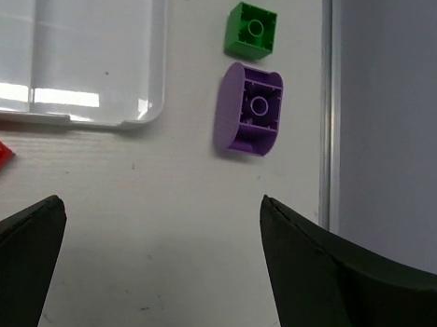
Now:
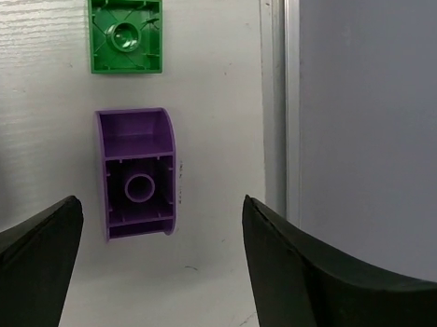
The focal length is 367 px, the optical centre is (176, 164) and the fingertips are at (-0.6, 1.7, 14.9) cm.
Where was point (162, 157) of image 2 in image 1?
[275, 89]
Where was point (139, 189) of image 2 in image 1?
[258, 108]
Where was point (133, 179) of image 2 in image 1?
[256, 99]
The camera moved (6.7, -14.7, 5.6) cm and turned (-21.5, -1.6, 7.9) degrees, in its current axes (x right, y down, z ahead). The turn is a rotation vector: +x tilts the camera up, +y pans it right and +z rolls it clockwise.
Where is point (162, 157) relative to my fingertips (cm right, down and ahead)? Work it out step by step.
In image 1: (275, 89)
Lens distortion: small
With the camera's turn undone = (275, 89) rotated by (21.5, 1.6, -7.9) degrees = (281, -93)
Shift in y = -93 - 157 = -250 px
Pixels from centre = -93 - 164 = -257 px
Depth = (focal length * move down - pixels from centre * move ahead) / shift = (367 * (-14.7) - (-257) * 5.6) / (-250) = (-5394.9 - (-1439.2)) / (-250) = -3955.7 / (-250) = 15.8 cm
Right of the camera = (x - centre x) * depth / focal length = (162 - 176) * 15.8 / 367 = -0.6 cm
Down from the camera = (y - centre y) * depth / focal length = (157 - 164) * 15.8 / 367 = -0.3 cm
Offset = (right, down, depth) - fingertips = (-0.6, -0.3, 15.8) - (-0.6, 1.7, 14.9) = (0.0, -2.0, 0.9) cm
Between the fingers? no
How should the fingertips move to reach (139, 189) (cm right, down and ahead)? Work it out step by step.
In image 1: (258, 108)
Lens distortion: small
With the camera's turn undone = (258, 108) rotated by (21.5, 1.6, -7.9) degrees = (262, -64)
Shift in y = -64 - 189 = -253 px
Pixels from centre = -64 - 164 = -228 px
Depth = (focal length * move down - pixels from centre * move ahead) / shift = (367 * (-14.7) - (-228) * 5.6) / (-253) = (-5394.9 - (-1276.8)) / (-253) = -4118.1 / (-253) = 16.3 cm
Right of the camera = (x - centre x) * depth / focal length = (139 - 176) * 16.3 / 367 = -1.6 cm
Down from the camera = (y - centre y) * depth / focal length = (189 - 164) * 16.3 / 367 = 1.1 cm
Offset = (right, down, depth) - fingertips = (-1.6, 1.1, 16.3) - (-0.6, 1.7, 14.9) = (-1.0, -0.6, 1.4) cm
Between the fingers? maybe
